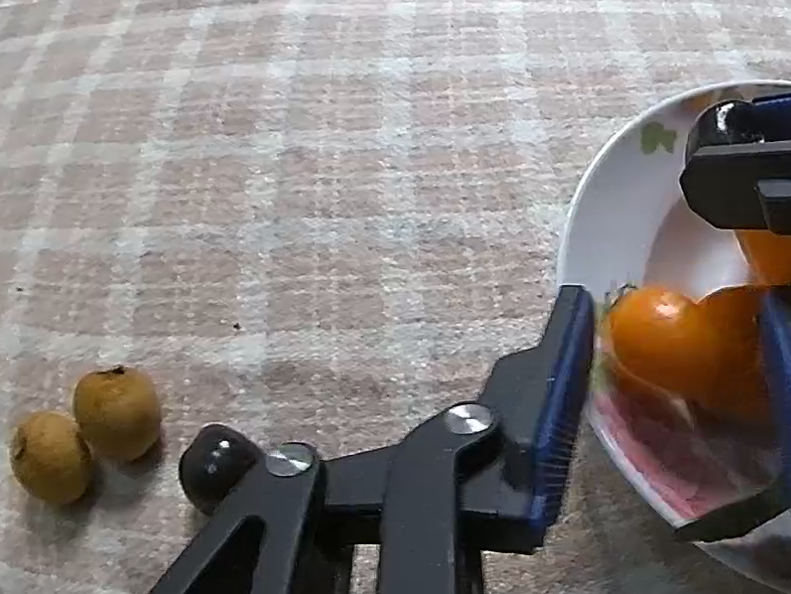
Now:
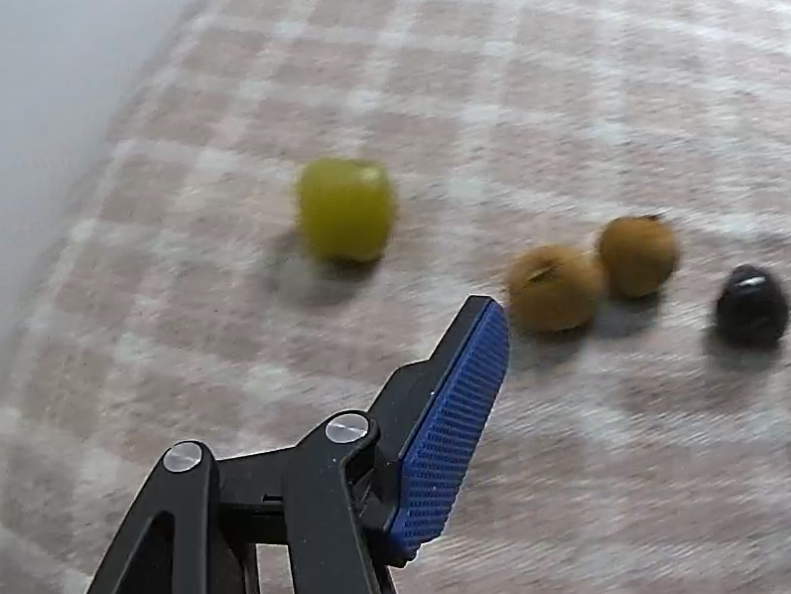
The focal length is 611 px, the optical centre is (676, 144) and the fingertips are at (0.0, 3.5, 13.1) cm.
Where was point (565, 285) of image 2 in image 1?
[36, 464]
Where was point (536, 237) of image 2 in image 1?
[57, 391]
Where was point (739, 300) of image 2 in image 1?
[200, 476]
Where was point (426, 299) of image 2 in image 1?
out of view
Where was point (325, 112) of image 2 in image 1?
out of view
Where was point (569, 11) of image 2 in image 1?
[135, 82]
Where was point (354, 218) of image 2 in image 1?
out of view
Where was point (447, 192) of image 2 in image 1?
out of view
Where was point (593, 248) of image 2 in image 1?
[71, 414]
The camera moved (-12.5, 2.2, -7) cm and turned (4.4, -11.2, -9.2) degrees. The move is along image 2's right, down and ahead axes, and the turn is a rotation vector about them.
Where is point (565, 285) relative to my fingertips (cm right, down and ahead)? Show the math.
In image 1: (36, 464)
Lens distortion: too large to triangulate
Estimated depth ≈ 16.5 cm
Right of the camera = (x - centre x) * depth / focal length = (565 - 676) * 16.5 / 611 = -3.0 cm
Down from the camera = (y - centre y) * depth / focal length = (285 - 144) * 16.5 / 611 = 3.8 cm
Offset = (right, down, depth) - fingertips = (-3.0, 3.8, 16.5) - (0.0, 3.5, 13.1) = (-3.0, 0.3, 3.4) cm
If I closed now, would that point be between the fingertips? no
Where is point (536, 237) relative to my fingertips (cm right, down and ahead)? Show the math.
In image 1: (57, 391)
Lens distortion: too large to triangulate
Estimated depth ≈ 19.5 cm
Right of the camera ≈ -4.6 cm
Down from the camera ≈ 3.1 cm
Offset = (right, down, depth) - fingertips = (-4.6, 3.1, 19.5) - (0.0, 3.5, 13.1) = (-4.6, -0.4, 6.4) cm
If I closed now, would that point be between the fingertips? no
